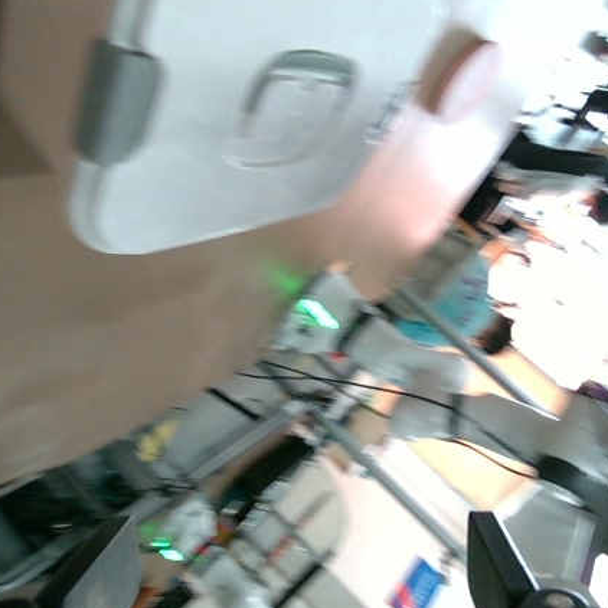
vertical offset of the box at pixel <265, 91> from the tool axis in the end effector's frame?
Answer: Up by 7.5 inches.
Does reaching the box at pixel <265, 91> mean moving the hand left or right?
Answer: Left.
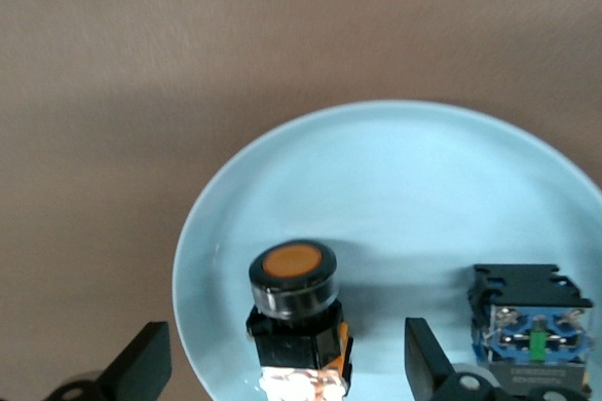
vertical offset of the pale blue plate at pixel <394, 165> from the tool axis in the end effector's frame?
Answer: Up by 2.7 inches.
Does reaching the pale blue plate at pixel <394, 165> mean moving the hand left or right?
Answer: Right.
